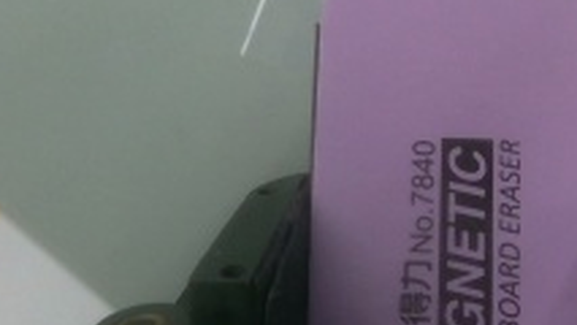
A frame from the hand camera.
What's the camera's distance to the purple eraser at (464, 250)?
7.8 cm
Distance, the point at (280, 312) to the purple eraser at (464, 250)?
2.7 cm
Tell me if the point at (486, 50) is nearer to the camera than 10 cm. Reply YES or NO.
YES
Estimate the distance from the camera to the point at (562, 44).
8.2 cm
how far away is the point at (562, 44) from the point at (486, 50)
1.2 cm
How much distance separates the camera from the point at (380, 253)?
8.0 cm
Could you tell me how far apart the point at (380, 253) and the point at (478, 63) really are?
3.1 cm
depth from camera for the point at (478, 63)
8.3 cm
